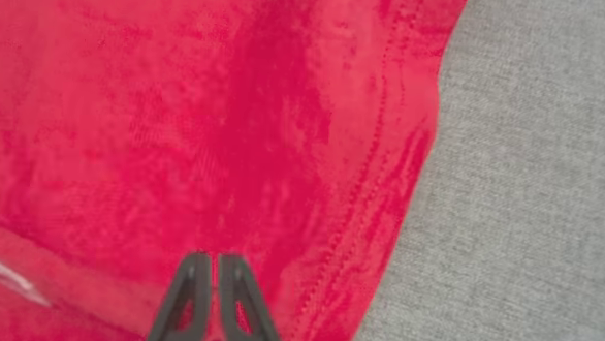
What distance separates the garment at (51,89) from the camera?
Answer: 17.7 cm
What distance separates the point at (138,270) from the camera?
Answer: 15.1 cm
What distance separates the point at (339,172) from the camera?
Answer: 15.1 cm
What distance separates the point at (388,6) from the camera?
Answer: 17.1 cm
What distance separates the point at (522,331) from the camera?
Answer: 15.4 cm
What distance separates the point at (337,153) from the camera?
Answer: 15.2 cm
